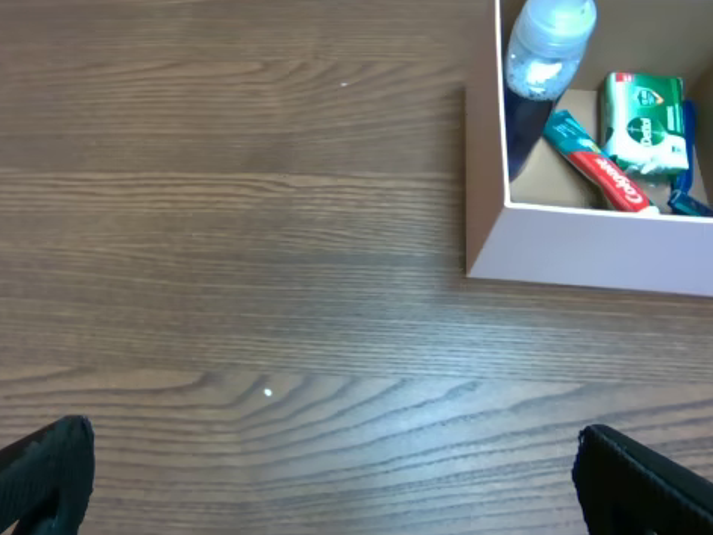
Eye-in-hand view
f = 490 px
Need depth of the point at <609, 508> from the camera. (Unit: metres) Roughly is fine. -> 0.09 m
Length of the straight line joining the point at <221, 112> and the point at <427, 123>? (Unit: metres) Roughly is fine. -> 0.18 m
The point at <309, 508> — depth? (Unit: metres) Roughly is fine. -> 0.30 m
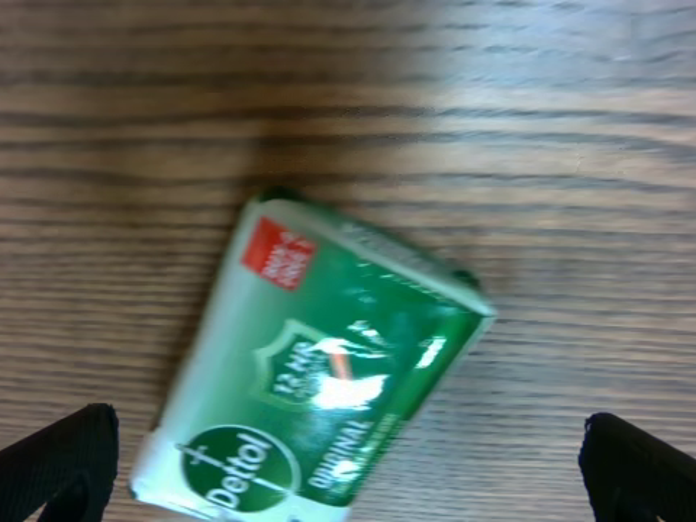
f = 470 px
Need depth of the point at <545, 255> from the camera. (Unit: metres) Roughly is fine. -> 0.12 m
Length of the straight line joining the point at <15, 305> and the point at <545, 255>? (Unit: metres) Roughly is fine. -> 0.14 m
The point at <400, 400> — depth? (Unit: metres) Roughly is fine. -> 0.10 m
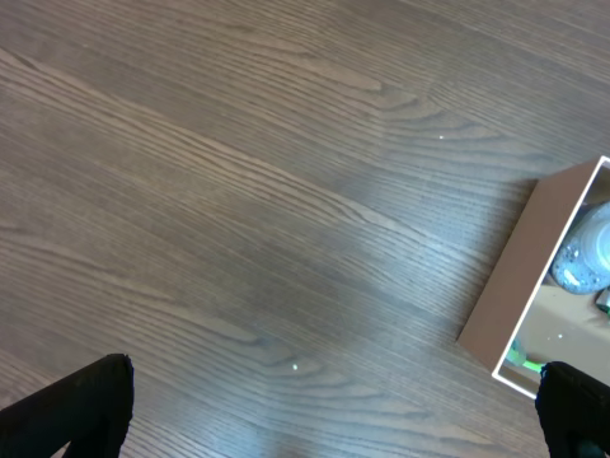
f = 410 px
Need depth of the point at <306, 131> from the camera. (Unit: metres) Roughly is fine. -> 0.42 m
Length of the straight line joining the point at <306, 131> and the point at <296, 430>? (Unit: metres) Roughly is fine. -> 0.30 m
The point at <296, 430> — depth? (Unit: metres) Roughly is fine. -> 0.41 m
